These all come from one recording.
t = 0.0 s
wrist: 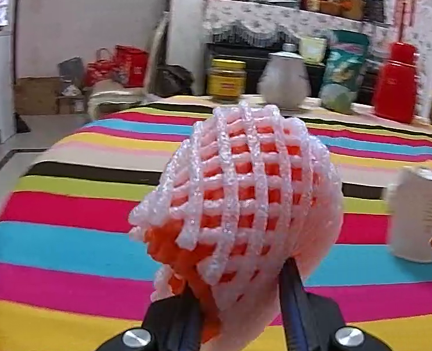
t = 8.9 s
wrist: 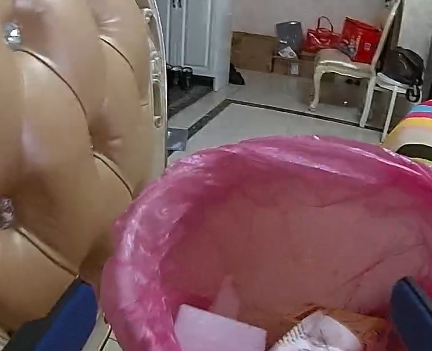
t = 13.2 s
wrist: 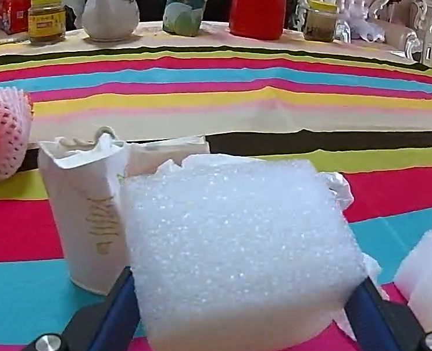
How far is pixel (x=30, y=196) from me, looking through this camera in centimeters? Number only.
26.1
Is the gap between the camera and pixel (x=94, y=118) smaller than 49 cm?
yep
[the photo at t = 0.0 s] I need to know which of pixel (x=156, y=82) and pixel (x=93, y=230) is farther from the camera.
pixel (x=156, y=82)
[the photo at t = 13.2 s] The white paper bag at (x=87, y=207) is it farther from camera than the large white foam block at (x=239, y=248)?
yep
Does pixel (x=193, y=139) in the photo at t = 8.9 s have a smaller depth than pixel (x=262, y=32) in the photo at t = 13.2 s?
nope
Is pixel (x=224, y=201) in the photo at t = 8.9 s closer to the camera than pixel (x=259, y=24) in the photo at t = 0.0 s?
yep
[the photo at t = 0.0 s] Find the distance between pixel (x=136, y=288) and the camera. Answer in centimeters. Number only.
24.6
